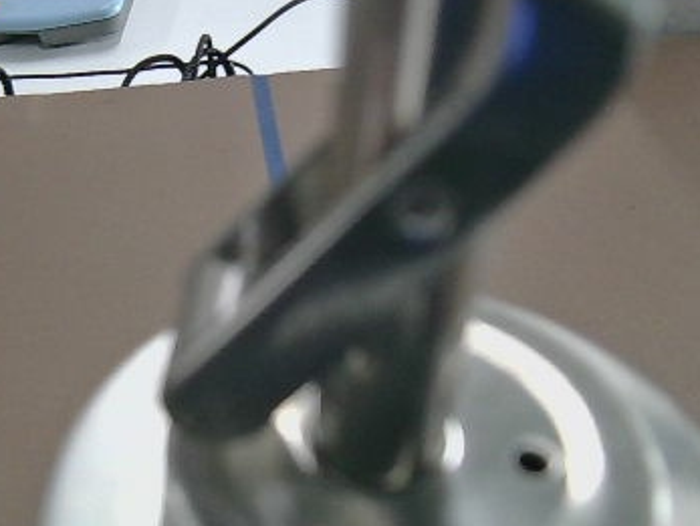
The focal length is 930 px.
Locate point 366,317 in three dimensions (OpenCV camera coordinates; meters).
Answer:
(0.002, 0.007, 0.112)

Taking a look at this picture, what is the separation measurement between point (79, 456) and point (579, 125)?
3.75 inches

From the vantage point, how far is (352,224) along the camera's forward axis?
4.14 inches

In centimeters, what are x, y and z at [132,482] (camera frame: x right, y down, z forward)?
(-3.4, 3.5, 14.4)

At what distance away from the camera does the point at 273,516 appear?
0.417 feet

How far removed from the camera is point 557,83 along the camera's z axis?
0.095 m

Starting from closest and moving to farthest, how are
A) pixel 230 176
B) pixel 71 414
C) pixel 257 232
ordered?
pixel 257 232 < pixel 71 414 < pixel 230 176

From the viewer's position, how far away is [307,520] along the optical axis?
0.127 meters

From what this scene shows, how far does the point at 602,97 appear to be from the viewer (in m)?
0.096

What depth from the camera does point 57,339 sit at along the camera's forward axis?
0.405m

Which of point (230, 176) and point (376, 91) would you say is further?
point (230, 176)

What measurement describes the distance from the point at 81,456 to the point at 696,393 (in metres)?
0.316

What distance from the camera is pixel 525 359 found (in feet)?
0.504

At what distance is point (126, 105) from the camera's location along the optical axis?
0.547 m

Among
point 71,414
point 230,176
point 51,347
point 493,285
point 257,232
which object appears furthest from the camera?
point 230,176

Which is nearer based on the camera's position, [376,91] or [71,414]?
[376,91]

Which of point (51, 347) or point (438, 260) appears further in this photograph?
point (51, 347)

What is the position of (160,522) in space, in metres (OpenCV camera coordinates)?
(-0.028, 0.039, 0.136)

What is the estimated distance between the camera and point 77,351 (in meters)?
0.400

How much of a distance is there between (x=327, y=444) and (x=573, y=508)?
0.035 m

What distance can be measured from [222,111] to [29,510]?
28.2cm
